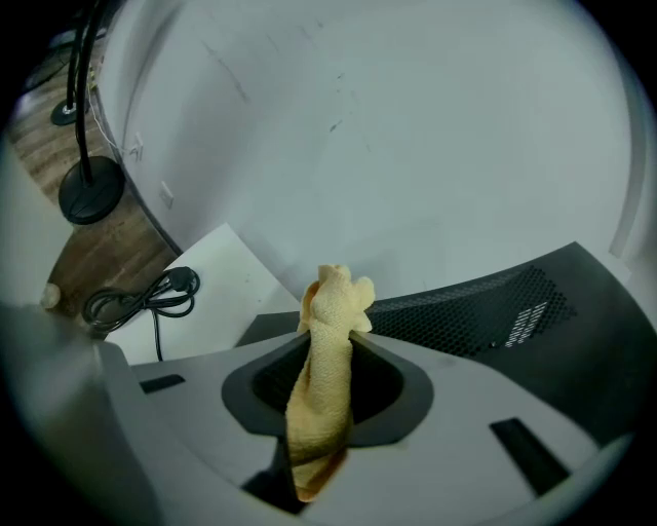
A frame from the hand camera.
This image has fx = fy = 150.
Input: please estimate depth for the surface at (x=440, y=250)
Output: 330 millimeters
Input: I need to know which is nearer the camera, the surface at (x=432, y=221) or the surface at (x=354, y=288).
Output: the surface at (x=354, y=288)
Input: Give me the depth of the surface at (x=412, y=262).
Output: 367 millimeters
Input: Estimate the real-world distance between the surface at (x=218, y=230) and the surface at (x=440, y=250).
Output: 503 millimeters
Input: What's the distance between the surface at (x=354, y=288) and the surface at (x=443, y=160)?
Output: 305 millimeters
